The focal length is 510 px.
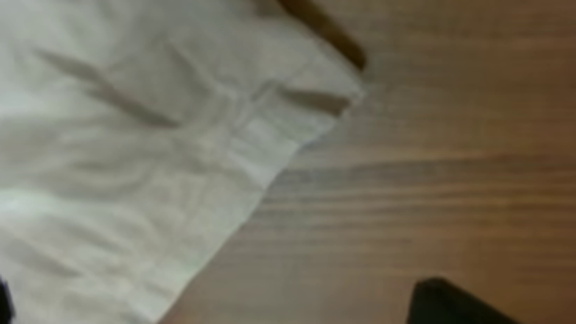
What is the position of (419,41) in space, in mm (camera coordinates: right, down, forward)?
(49, -46, 199)

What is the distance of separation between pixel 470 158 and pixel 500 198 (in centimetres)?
2.7

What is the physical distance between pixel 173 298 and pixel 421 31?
19.0 cm

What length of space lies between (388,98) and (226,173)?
7.9 cm

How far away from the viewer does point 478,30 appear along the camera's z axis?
0.197m

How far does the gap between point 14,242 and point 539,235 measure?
262mm

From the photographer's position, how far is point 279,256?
0.872ft

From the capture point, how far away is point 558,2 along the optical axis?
0.629 ft

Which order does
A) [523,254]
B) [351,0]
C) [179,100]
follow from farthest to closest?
[523,254] > [179,100] > [351,0]

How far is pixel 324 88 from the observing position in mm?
210

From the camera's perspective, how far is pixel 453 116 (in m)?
0.219

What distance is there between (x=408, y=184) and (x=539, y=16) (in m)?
0.086

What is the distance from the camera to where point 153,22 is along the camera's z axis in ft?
0.625

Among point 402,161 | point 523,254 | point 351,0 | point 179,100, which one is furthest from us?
point 523,254

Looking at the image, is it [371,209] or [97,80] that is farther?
[371,209]

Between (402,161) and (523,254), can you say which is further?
(523,254)

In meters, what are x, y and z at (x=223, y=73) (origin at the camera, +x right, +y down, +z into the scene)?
(-0.027, -0.036, 0.204)

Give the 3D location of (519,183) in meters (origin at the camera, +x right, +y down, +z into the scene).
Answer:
(0.099, 0.008, 0.240)

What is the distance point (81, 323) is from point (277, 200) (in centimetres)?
14.7

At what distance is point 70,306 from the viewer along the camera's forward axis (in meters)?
0.282

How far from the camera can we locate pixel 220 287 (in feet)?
0.917

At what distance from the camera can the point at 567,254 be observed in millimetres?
265

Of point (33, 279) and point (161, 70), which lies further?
point (33, 279)
